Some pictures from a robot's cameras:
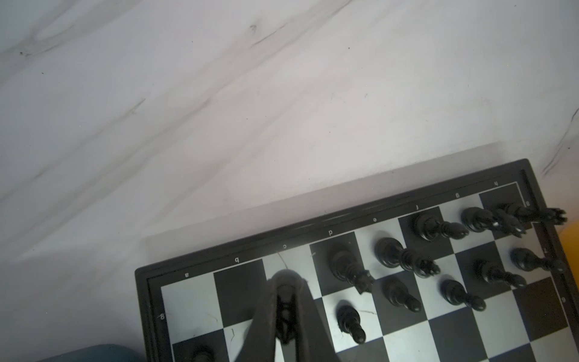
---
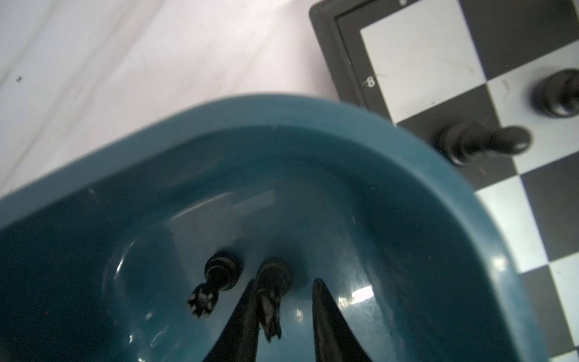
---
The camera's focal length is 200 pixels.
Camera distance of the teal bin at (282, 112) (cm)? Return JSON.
{"estimate_cm": 3.8}

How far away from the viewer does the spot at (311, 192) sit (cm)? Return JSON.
{"estimate_cm": 9.8}

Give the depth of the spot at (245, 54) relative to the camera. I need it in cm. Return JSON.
{"estimate_cm": 10.1}

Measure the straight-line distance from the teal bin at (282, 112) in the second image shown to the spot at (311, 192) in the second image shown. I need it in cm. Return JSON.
{"estimate_cm": 6.5}

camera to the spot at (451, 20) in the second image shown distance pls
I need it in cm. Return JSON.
{"estimate_cm": 7.6}

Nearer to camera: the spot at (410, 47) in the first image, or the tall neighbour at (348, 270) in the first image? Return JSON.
{"estimate": "tall neighbour at (348, 270) in the first image"}

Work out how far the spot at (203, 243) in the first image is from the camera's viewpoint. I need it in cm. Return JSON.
{"estimate_cm": 16.5}

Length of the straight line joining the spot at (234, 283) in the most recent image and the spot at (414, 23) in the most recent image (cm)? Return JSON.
{"estimate_cm": 13.1}

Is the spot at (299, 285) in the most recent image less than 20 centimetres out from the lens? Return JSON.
{"estimate": true}

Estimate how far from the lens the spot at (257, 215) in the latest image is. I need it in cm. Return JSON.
{"estimate_cm": 10.2}

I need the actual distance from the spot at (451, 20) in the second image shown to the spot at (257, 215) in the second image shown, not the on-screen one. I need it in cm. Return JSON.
{"estimate_cm": 10.9}

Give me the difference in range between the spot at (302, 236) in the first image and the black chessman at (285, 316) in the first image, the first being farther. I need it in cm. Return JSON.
{"estimate_cm": 6.7}

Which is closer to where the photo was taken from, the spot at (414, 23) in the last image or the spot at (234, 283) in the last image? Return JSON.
{"estimate": "spot at (414, 23) in the last image"}

